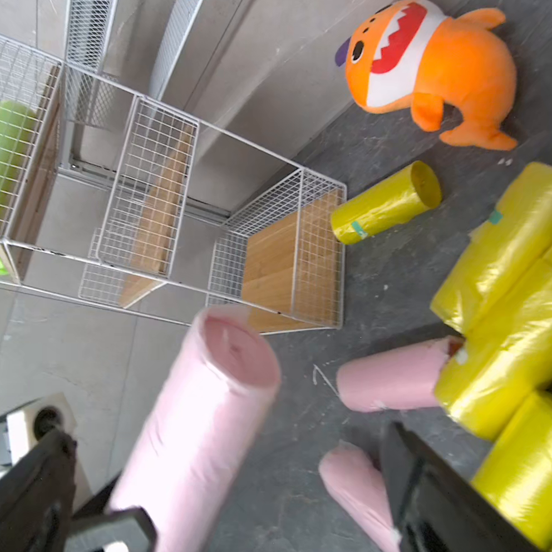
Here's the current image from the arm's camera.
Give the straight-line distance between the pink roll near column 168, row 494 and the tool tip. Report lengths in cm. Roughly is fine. 9
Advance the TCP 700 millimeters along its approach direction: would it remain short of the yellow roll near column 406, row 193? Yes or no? No.
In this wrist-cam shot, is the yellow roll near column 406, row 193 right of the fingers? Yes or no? Yes.
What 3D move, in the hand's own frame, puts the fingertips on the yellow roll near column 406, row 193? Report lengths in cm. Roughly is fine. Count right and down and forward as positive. 18, 6, 31
